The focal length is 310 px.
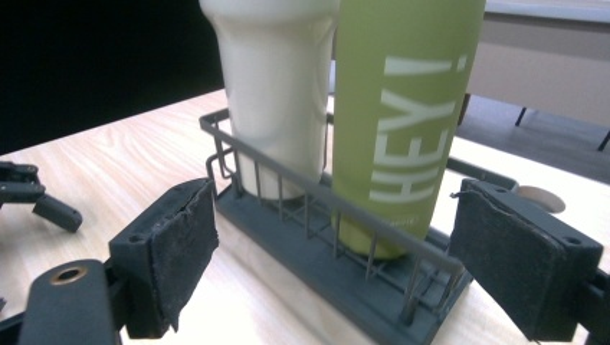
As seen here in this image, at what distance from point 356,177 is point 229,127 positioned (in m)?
0.347

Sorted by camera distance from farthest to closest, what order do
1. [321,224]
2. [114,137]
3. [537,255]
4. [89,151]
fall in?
[114,137] → [89,151] → [321,224] → [537,255]

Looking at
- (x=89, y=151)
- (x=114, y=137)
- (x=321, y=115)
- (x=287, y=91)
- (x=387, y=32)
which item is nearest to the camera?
(x=387, y=32)

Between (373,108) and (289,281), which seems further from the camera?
(289,281)

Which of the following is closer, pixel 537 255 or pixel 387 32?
pixel 537 255

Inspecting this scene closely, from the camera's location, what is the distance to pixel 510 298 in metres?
0.075

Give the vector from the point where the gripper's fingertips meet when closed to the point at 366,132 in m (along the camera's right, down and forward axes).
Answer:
(0.023, -0.027, 0.051)

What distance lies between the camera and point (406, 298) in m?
0.182

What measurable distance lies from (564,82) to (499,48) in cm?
29.1

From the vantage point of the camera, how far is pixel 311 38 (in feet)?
0.642

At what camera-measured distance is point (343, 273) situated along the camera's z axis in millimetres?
238

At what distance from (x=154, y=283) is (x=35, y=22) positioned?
0.729 metres

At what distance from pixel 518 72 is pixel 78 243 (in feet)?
5.413

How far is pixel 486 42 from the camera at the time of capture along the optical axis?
55.17 inches

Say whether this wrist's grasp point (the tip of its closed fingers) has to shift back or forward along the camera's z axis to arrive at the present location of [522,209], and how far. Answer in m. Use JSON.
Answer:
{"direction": "back", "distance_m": 0.037}

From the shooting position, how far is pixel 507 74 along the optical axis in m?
1.395

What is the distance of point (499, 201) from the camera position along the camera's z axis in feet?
0.261

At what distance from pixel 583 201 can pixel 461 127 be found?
1799mm

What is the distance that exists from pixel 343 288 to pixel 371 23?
17.8cm

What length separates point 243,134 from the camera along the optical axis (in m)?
0.239

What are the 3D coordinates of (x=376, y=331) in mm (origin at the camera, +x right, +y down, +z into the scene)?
(48, 106, 208)

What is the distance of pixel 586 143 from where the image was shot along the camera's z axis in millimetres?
1806

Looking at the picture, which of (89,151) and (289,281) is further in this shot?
(89,151)

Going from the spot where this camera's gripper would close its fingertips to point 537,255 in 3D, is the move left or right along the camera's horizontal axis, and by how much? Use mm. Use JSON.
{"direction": "right", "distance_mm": 42}

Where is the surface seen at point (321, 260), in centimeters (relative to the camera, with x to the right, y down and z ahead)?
(1.4, 7.1, 24.9)

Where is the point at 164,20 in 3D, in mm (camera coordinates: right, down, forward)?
(-315, -342, 700)

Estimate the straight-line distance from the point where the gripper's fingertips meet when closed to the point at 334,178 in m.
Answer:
0.092
